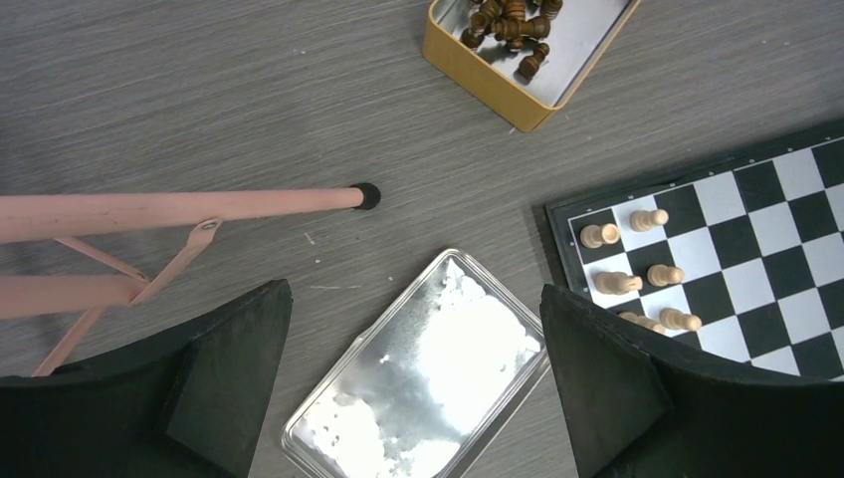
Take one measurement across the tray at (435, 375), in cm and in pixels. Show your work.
Real size ≈ 12.7 cm
Edge pixels: (356, 339), (486, 445)
Size in the image = sqrt((486 - 356)^2 + (445 - 339)^2) = 168 px
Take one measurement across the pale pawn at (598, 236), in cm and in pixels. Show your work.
Real size ≈ 2.9 cm
Edge pixels: (580, 237), (619, 235)
Size in the image = sqrt((619 - 580)^2 + (237 - 235)^2) = 39 px
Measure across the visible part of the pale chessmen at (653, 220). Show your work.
Real size ≈ 2.6 cm
Edge pixels: (630, 222), (668, 219)
Size in the image = sqrt((668 - 630)^2 + (222 - 219)^2) = 38 px
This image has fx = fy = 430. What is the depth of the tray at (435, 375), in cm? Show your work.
Distance from the camera = focal length * real size / size in the image = 430 * 12.7 / 168 = 32.5 cm
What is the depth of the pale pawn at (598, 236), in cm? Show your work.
Distance from the camera = focal length * real size / size in the image = 430 * 2.9 / 39 = 32.0 cm
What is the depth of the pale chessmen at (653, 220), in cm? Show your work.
Distance from the camera = focal length * real size / size in the image = 430 * 2.6 / 38 = 29.4 cm
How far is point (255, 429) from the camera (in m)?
0.119
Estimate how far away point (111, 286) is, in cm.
25.1
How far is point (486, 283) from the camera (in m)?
0.331
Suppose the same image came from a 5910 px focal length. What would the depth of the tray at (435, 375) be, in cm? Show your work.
Distance from the camera = focal length * real size / size in the image = 5910 * 12.7 / 168 = 446.8 cm
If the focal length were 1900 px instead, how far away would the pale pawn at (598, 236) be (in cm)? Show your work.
Distance from the camera = focal length * real size / size in the image = 1900 * 2.9 / 39 = 141.3 cm
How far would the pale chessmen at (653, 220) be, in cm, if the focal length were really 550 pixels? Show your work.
Distance from the camera = focal length * real size / size in the image = 550 * 2.6 / 38 = 37.6 cm
